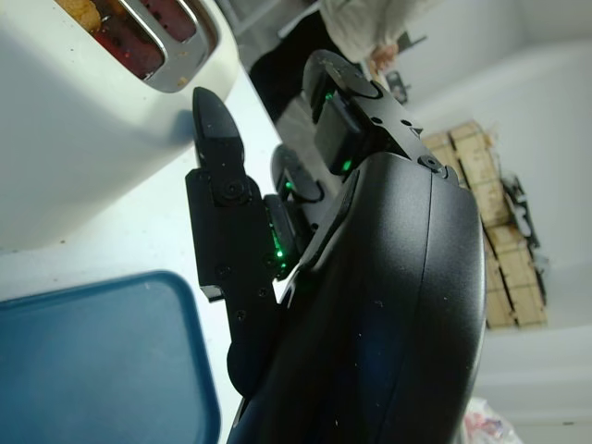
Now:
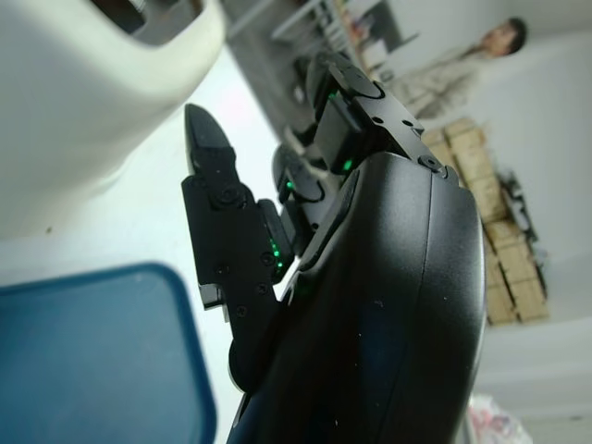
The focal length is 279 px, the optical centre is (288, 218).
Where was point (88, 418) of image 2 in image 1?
[98, 423]
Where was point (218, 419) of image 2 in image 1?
[221, 419]
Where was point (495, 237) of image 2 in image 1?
[496, 242]
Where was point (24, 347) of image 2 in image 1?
[40, 355]
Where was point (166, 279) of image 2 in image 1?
[174, 287]
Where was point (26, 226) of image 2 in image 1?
[43, 239]
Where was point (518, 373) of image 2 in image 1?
[514, 378]
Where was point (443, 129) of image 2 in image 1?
[449, 132]
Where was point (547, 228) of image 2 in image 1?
[549, 234]
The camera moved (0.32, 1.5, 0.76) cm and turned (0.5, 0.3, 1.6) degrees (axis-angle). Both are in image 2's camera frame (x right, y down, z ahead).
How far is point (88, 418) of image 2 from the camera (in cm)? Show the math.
Match in image 1: (98, 423)
Lens distortion: small
Corrected for the turn = (98, 423) rotated by (-0.5, -0.3, -1.6) degrees = (100, 433)
Parallax in y = 433 - 418 = 15 px
Pixels from centre = 433 - 218 = 215 px
Depth = (focal length * move down - pixels from centre * move ahead) / parallax = (279 * 1.5 - 215 * 0.76) / 15 = (418.5 - 163.4) / 15 = 255.1 / 15 = 17.0 cm
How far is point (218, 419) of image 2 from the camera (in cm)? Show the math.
Match in image 1: (221, 419)
Lens distortion: small
Corrected for the turn = (221, 419) rotated by (-0.5, -0.3, -1.6) degrees = (225, 425)
Parallax in x = 225 - 218 = 7 px, too small to triangulate
Depth by eye ≈ 24.4 cm
